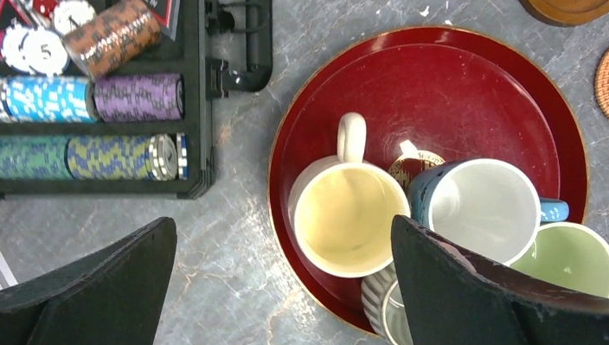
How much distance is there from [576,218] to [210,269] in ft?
1.180

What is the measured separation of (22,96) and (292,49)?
0.242 metres

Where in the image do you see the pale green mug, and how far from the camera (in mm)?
(573,260), 324 mm

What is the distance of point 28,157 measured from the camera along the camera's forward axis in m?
0.303

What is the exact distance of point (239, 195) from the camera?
1.237 feet

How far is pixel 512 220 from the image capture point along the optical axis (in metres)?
0.289

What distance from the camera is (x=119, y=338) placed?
95 mm

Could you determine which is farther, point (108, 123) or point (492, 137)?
point (492, 137)

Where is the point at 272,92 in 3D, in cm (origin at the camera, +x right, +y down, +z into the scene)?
(-3.3, -8.0, 37.4)

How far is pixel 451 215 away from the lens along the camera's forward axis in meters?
0.356

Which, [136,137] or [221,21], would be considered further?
[221,21]

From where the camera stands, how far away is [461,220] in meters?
0.336

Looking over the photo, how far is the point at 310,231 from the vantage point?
0.365 m

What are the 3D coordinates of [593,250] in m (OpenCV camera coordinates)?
(0.227, 0.061, 0.303)

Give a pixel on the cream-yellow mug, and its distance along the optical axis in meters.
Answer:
(344,220), 0.372 meters

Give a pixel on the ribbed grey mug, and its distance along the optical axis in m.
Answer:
[387, 305], 0.304 m

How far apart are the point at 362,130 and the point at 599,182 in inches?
10.54

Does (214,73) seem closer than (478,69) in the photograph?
Yes

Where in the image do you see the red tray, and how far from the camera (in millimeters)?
(433,72), 375 millimeters

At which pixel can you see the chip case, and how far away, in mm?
(86,124), 317 mm

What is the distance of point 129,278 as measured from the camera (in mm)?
101

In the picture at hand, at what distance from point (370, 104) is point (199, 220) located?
0.208 meters
